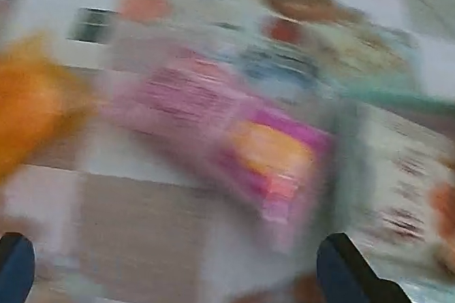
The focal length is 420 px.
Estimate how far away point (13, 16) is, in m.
0.255
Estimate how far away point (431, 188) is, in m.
0.189
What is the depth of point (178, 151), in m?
0.197
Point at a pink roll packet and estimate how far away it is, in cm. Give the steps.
Position in the image: (195, 109)
Edges: (151, 73), (316, 202)
Size in pixels = sqrt((316 - 151)**2 + (202 - 73)**2) = 209 px
Actual size ~ 10.1 cm
Depth = focal length * actual size / size in pixels = 420 * 10.1 / 209 = 20.3 cm
